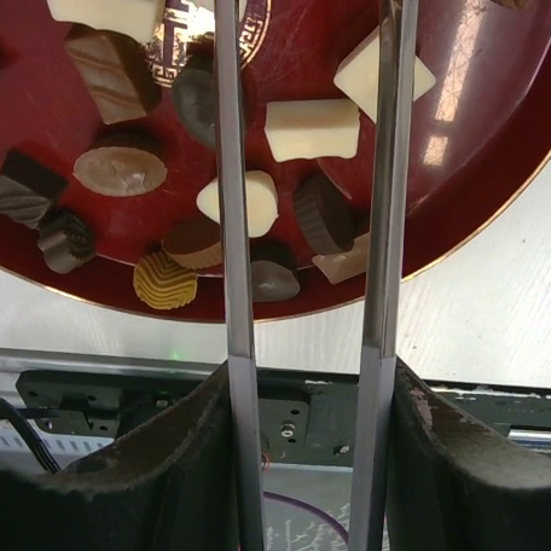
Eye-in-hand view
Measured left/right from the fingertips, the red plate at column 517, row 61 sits 77 millimeters right.
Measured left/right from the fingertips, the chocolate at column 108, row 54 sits 72 millimeters left.
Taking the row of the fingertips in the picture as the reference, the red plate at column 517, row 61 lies above it.
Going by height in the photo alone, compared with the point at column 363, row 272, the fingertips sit lower.
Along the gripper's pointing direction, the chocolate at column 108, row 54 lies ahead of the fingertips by 100 millimeters.
